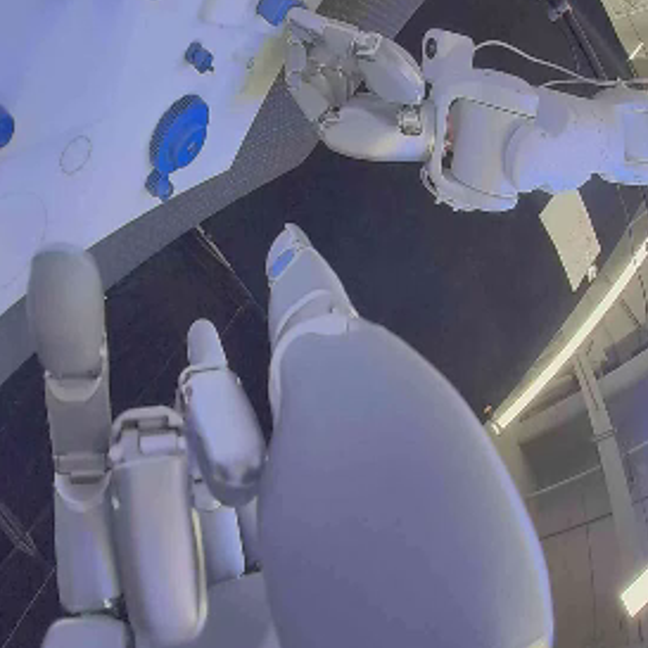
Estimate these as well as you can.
Operator: Compute the depth of the surface at (150, 167) in camera coordinates. Tell me briefly.
Robot: The depth is 25.1 cm.
Operator: Compute the depth of the surface at (236, 269) in camera coordinates. Tell me briefly.
Robot: The depth is 117.1 cm.
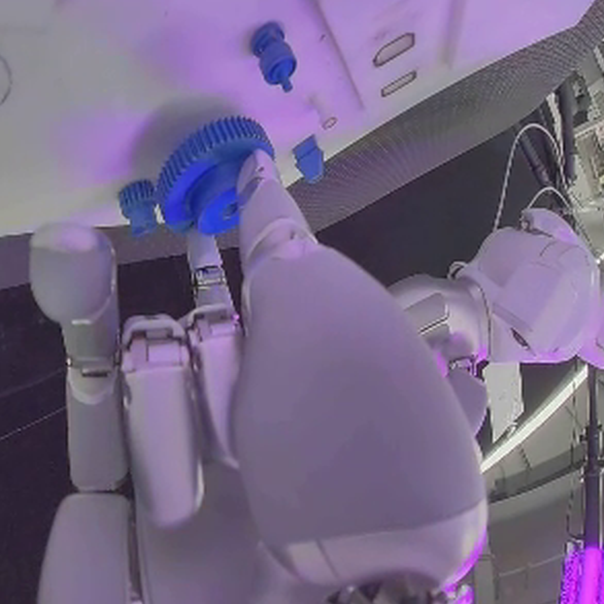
Operator: Compute the depth of the surface at (477, 83) in camera coordinates. Tell me briefly.
Robot: The depth is 21.1 cm.
Operator: Compute the depth of the surface at (345, 36) in camera coordinates. Tell me briefly.
Robot: The depth is 9.9 cm.
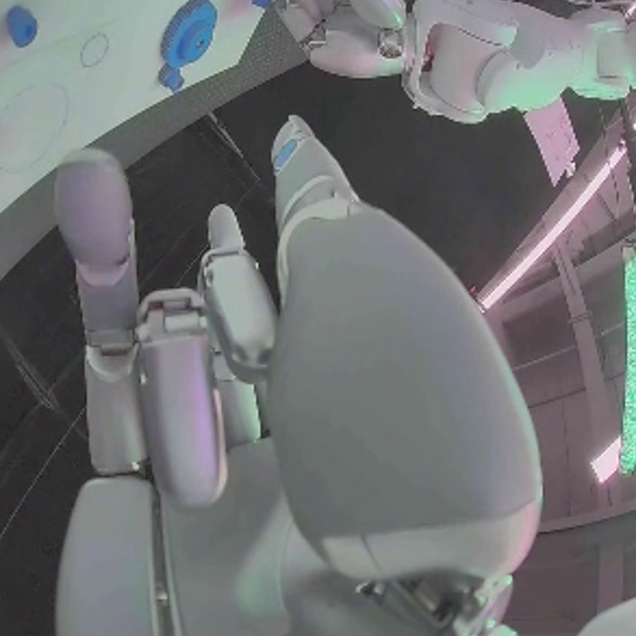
Operator: Compute the depth of the surface at (309, 116) in camera coordinates. Tell me briefly.
Robot: The depth is 97.9 cm.
Operator: Compute the depth of the surface at (107, 55) in camera coordinates. Tell me briefly.
Robot: The depth is 14.6 cm.
